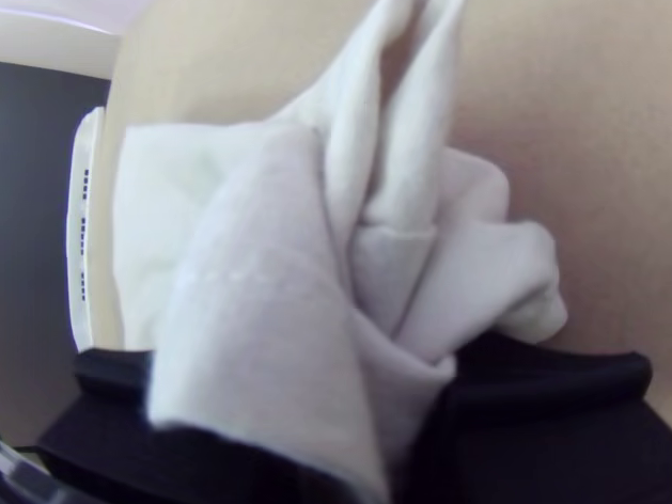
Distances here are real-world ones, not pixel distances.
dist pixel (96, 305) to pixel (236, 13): 51.0 centimetres
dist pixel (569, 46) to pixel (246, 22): 19.3 centimetres
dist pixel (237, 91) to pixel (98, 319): 49.7 centimetres
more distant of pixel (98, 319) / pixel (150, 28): Pixel (98, 319)
